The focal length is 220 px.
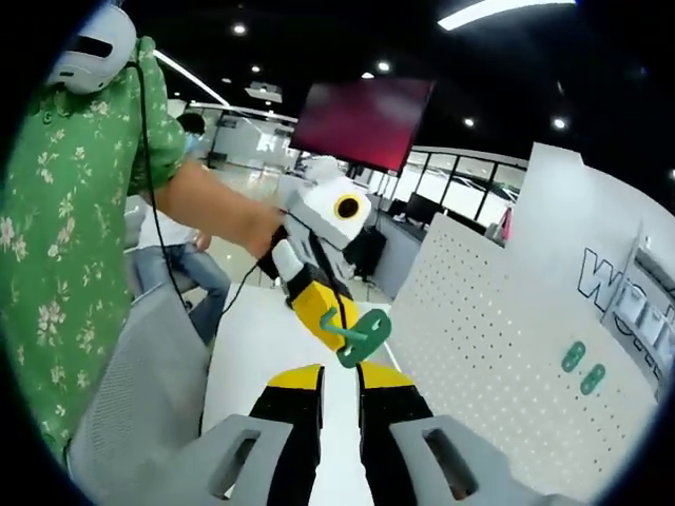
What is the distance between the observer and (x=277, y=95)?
12.348ft

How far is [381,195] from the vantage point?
585.0 cm

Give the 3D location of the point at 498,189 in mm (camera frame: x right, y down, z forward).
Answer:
(2652, -1211, 2939)

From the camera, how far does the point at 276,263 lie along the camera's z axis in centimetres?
17.8

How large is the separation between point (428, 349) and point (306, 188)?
1.324ft

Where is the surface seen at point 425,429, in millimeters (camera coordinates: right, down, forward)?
(26, 52, 50)

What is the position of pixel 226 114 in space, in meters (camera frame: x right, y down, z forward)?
(-3.049, -3.897, 4.395)

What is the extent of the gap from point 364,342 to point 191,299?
159.2cm

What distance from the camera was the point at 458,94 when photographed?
7.414 ft

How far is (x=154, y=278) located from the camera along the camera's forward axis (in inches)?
27.30

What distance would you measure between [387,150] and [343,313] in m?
0.59

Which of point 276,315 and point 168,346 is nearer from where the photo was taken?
point 168,346

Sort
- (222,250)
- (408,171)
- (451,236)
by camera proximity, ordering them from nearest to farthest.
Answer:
(451,236)
(222,250)
(408,171)

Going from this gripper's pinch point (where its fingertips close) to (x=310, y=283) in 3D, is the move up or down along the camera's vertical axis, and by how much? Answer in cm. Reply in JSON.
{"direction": "up", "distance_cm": 4.0}

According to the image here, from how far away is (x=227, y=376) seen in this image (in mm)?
337

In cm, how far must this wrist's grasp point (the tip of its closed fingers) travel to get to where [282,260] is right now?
9.3

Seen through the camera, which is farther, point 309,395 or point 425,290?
point 425,290

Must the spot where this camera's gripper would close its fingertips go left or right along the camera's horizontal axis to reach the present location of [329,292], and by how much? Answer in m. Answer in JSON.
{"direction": "left", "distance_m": 0.020}

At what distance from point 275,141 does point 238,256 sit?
13.088 feet

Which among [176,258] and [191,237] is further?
[191,237]

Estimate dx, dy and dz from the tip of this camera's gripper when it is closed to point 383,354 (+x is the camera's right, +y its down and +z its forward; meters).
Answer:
(0.099, 0.190, 0.412)

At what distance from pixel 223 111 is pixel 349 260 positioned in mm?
5338

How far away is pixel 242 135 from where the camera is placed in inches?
183.59

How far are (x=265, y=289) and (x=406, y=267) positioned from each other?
6.174ft

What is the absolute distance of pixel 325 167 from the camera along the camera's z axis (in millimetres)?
217

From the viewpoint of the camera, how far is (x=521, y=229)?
1.96 meters

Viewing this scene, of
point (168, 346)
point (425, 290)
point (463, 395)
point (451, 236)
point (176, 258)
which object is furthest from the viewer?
point (176, 258)
